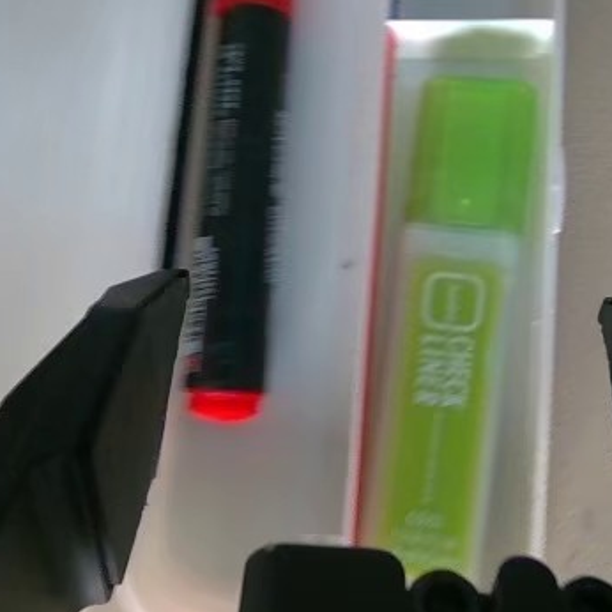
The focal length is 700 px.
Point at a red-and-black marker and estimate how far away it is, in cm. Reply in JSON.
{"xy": [237, 175], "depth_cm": 15.6}
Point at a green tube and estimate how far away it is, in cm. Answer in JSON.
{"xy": [451, 321], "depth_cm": 14.3}
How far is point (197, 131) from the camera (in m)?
0.163
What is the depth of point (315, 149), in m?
0.167
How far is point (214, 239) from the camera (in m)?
0.153
